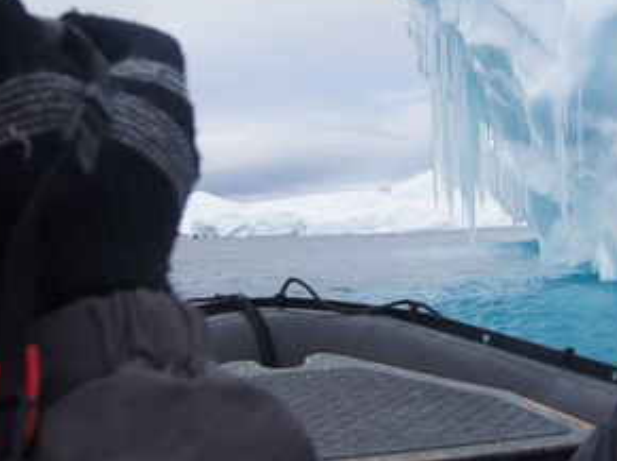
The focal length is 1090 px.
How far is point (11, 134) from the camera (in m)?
0.883
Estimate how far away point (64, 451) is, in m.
0.864
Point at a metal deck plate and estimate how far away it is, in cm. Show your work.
Position in the image: (403, 411)
Opposite edges: (228, 368), (577, 436)
Size in pixels = √((577 - 228)² + (436 - 368)²) = 356 px
Physical size ≈ 79.4 cm
Distance = focal length · physical size / size in pixels = 1090 · 79.4 / 356 = 243.1 cm
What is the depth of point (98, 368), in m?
0.889
